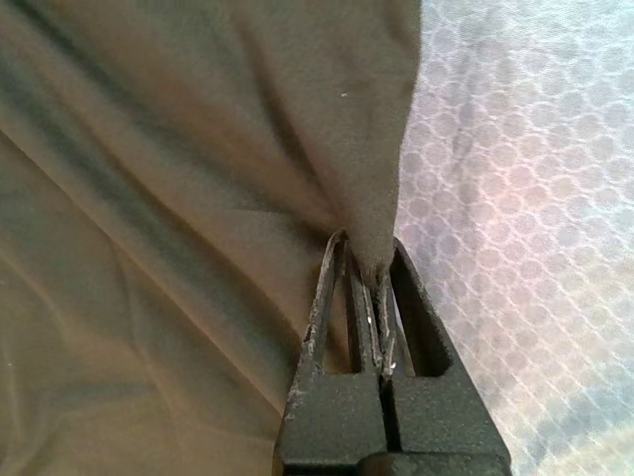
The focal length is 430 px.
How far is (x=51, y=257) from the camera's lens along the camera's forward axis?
0.164 metres

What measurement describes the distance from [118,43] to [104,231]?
62mm

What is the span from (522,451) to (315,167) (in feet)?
0.438

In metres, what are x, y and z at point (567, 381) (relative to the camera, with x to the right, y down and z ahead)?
(0.092, 0.052, 0.151)

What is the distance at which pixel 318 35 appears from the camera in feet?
0.402

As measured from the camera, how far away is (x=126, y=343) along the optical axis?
165 millimetres

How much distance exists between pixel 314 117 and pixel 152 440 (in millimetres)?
149

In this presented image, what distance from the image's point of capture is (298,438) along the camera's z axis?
0.228ft

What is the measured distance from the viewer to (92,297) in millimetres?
164

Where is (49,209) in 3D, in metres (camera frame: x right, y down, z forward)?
(-0.102, -0.011, 0.163)

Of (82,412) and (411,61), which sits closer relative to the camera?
(411,61)

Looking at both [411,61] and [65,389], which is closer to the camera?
[411,61]

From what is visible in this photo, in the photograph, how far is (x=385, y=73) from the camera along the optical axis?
0.123 metres

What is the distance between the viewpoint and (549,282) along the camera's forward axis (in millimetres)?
145

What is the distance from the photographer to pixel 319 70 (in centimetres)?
12.4

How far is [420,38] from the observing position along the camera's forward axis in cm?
12.9

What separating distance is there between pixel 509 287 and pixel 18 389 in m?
0.206

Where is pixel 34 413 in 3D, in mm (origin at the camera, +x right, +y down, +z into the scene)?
(-122, 76, 185)

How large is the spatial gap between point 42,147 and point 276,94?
85mm

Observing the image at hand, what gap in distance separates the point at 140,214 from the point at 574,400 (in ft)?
0.559
